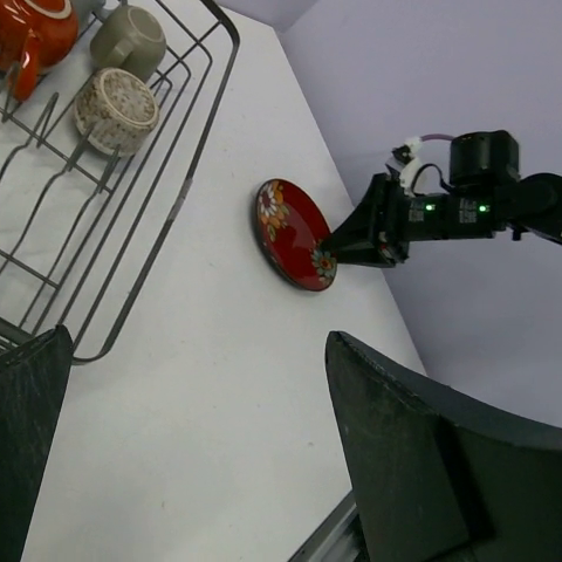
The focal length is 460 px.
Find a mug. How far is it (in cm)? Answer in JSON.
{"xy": [129, 41], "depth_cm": 42.1}
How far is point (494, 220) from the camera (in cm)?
49.0
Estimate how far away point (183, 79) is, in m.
0.581
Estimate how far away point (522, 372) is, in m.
0.706
